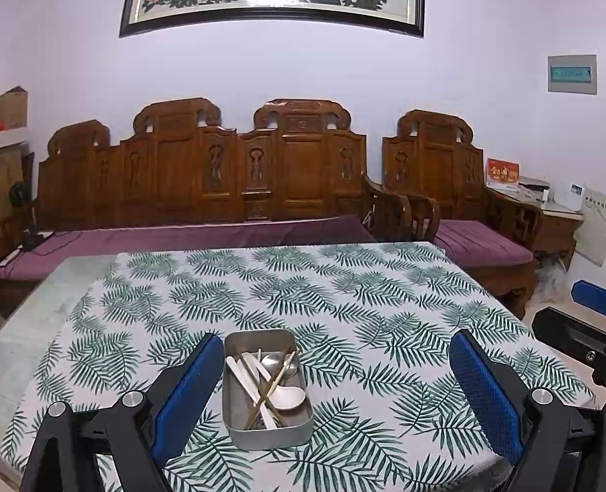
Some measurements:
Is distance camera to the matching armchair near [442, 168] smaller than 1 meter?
no
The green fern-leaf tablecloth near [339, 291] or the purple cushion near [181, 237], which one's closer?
green fern-leaf tablecloth
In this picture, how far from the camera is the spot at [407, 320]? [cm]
63.3
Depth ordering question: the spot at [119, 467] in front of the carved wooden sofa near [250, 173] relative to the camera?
yes
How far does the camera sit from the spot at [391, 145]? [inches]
64.1
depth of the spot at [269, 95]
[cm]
151.1
